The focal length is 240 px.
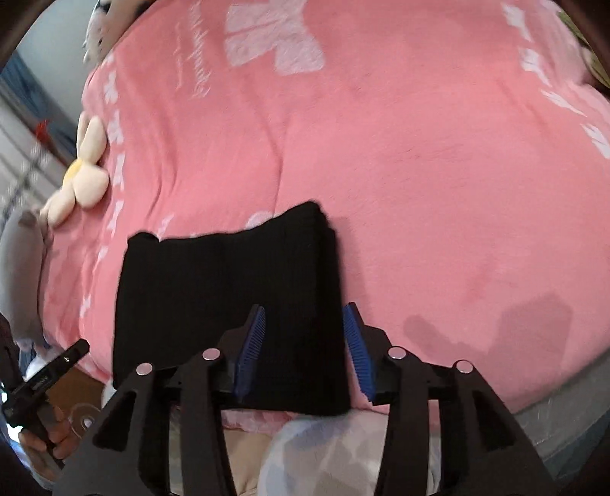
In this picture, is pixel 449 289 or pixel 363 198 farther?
pixel 363 198

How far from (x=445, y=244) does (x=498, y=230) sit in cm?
5.1

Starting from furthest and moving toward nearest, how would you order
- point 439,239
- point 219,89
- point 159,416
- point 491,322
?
1. point 219,89
2. point 439,239
3. point 491,322
4. point 159,416

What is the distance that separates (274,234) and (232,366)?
130 mm

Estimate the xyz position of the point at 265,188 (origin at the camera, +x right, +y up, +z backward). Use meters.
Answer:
(-0.054, 0.085, -0.322)

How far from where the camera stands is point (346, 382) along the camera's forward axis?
0.463ft

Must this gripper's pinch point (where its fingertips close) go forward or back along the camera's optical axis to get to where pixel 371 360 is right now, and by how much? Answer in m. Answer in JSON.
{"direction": "back", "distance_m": 0.056}

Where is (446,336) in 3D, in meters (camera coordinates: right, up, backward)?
(0.094, -0.058, -0.125)

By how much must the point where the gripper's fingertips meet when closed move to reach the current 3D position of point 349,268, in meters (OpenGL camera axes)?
(0.036, 0.020, -0.055)

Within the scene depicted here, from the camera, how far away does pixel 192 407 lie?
4.8 centimetres

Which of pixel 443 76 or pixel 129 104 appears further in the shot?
pixel 129 104

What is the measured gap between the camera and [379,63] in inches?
11.59

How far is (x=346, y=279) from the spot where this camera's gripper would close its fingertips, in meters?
0.061

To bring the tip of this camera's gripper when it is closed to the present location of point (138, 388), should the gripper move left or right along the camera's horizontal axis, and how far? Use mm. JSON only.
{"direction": "left", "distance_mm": 53}

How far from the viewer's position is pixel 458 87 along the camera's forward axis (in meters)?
0.231

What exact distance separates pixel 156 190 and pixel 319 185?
397 mm

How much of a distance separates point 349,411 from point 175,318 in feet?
0.563

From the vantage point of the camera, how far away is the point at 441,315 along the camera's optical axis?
0.133 meters

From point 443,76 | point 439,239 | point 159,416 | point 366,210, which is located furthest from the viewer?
point 443,76

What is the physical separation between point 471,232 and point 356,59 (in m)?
0.363

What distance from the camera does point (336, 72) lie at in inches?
13.03

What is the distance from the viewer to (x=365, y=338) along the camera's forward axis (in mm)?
85

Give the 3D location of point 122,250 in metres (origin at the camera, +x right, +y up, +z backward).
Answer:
(-0.402, -0.005, -0.410)

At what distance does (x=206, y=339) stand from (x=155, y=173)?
459mm

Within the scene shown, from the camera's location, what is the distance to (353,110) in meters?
0.302

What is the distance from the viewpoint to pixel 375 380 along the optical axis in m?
0.065
